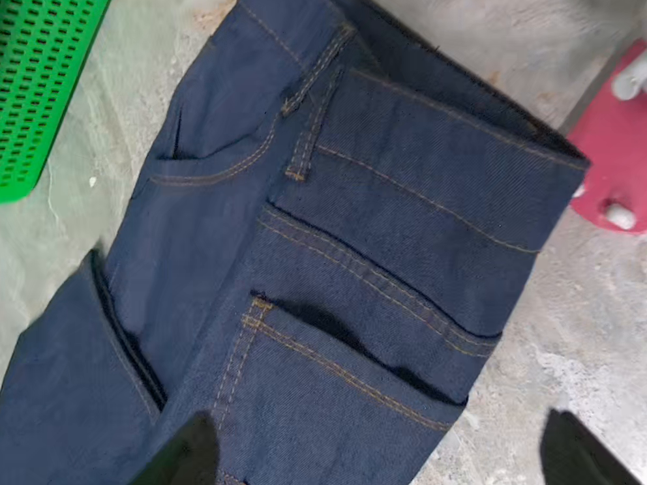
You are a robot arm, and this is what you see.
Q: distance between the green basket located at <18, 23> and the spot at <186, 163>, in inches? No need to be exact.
6 in.

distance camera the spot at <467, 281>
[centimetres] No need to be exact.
19 cm.

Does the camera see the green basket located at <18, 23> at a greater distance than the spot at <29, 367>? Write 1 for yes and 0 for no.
0

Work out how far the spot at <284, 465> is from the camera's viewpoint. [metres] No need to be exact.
0.25 m.

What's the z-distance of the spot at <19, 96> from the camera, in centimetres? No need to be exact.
35 cm.

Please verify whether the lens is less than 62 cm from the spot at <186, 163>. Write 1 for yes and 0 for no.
1

